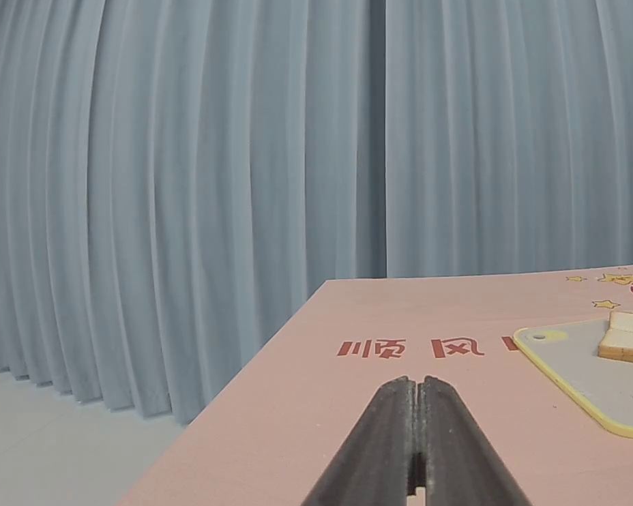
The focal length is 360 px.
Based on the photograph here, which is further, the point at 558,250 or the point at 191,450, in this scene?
the point at 558,250

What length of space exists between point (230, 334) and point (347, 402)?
1160 millimetres

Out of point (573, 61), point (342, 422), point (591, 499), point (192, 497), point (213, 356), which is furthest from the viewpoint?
point (213, 356)

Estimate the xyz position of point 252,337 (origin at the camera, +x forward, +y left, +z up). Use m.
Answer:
(1.314, 0.235, -0.305)

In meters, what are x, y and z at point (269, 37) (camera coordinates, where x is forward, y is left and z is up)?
(1.151, 0.201, 0.755)

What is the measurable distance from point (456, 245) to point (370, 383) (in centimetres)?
90.2

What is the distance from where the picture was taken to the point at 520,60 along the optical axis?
951 millimetres

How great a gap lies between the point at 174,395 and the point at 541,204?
1.569m

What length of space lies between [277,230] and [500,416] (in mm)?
1077

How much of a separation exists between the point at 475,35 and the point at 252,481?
1.298 m

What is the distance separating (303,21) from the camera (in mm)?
1087

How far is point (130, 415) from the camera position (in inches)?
58.96

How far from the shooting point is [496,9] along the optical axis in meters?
0.936

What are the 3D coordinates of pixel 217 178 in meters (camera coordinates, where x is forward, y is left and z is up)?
(1.293, 0.367, 0.263)

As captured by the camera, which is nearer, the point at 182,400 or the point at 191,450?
the point at 191,450

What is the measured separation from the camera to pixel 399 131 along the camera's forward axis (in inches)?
42.00

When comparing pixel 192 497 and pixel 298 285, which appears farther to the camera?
pixel 298 285

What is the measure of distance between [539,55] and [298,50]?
84.4 cm

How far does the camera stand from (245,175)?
1233 millimetres

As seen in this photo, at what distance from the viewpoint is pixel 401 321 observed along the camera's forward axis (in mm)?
437

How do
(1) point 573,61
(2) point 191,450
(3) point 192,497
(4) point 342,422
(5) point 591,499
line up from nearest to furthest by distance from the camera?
(5) point 591,499, (3) point 192,497, (2) point 191,450, (4) point 342,422, (1) point 573,61

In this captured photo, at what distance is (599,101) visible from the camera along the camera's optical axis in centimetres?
89.3

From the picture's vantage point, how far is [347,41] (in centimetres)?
106.5
